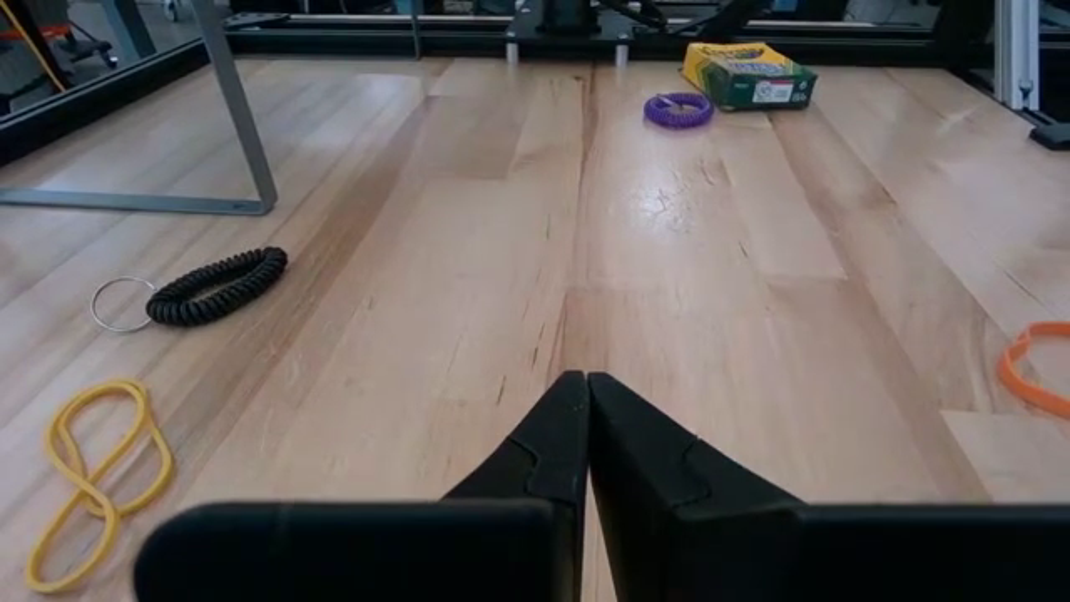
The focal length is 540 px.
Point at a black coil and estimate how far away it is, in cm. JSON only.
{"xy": [246, 273], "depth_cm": 25.9}
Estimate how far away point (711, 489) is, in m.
0.061
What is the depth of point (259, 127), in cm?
41.2
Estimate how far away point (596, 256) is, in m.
0.272
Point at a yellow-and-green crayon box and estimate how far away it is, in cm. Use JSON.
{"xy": [748, 77], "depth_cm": 41.3}
